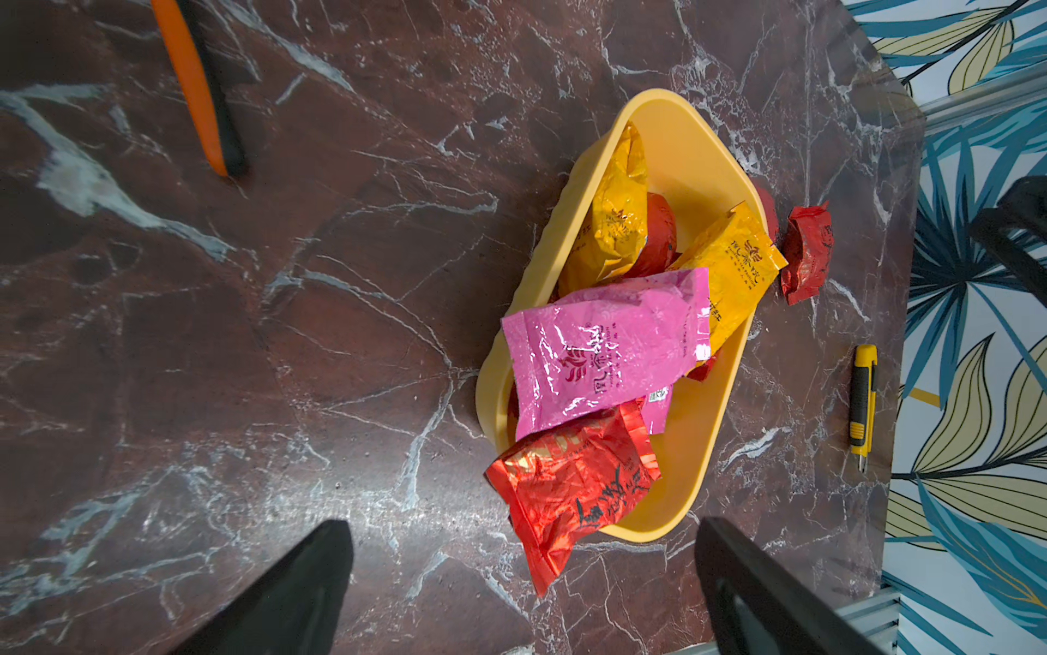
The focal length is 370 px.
(1) I'm about to grab the pink sachet near (605, 346). How wide is it?
Solution: About 54 millimetres.
(2) What's the distance from my viewpoint to the pink sachet near (605, 346)?
Solution: Approximately 169 millimetres.
(3) Say which is more distant from the camera: the red sachet near (572, 478) or the yellow storage box.
Solution: The yellow storage box, by depth.
(4) Any idea how far the yellow storage box near (699, 178) is from the red sachet near (572, 478)?
Solution: About 230 millimetres.
